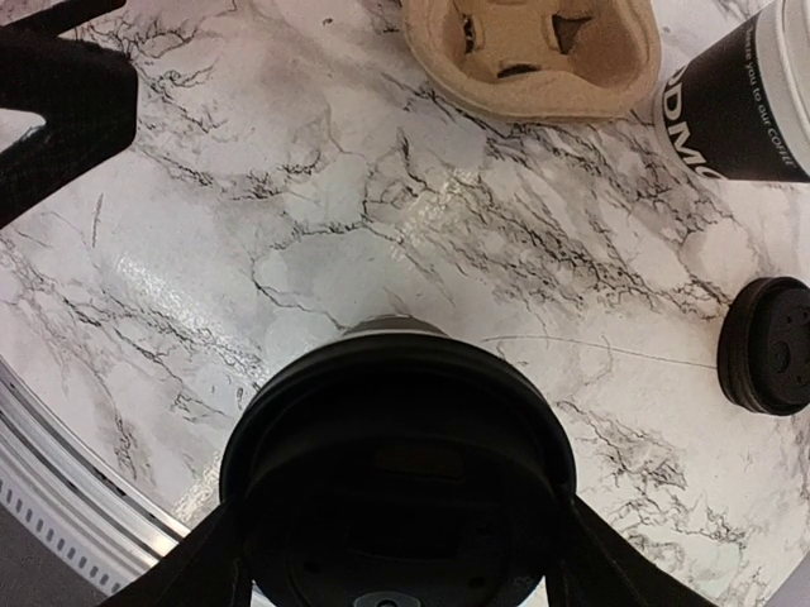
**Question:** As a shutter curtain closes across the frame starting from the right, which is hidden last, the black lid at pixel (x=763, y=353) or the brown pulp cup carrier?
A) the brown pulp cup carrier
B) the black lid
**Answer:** A

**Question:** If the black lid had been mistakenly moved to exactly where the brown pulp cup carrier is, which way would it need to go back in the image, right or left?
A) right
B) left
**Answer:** A

